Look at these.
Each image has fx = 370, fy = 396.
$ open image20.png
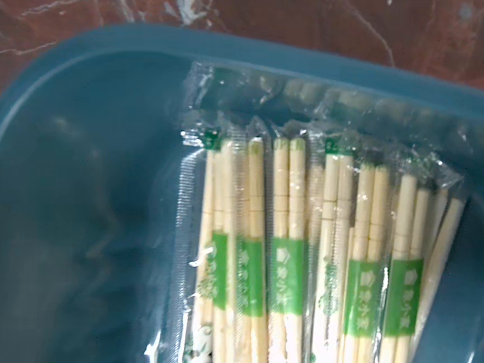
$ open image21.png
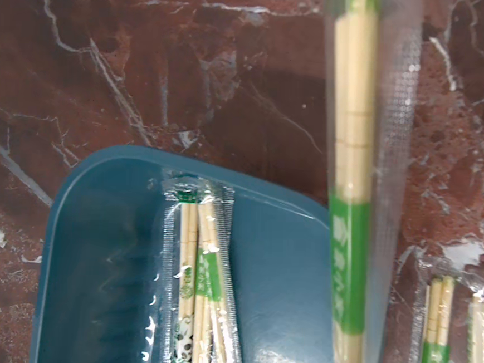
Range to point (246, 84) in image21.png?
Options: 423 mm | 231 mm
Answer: 231 mm
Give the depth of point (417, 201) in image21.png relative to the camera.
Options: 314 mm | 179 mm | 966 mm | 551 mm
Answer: 179 mm
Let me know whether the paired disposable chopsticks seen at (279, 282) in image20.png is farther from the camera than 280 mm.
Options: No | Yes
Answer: No
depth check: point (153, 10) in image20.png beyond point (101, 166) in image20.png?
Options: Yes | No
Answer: Yes
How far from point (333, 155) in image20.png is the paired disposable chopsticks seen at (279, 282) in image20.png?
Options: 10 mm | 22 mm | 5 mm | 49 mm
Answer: 49 mm
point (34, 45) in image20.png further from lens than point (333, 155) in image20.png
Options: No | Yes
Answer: Yes
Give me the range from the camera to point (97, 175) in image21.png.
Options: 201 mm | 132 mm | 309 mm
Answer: 201 mm
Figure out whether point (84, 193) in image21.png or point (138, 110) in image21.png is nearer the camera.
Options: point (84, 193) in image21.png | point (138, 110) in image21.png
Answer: point (84, 193) in image21.png
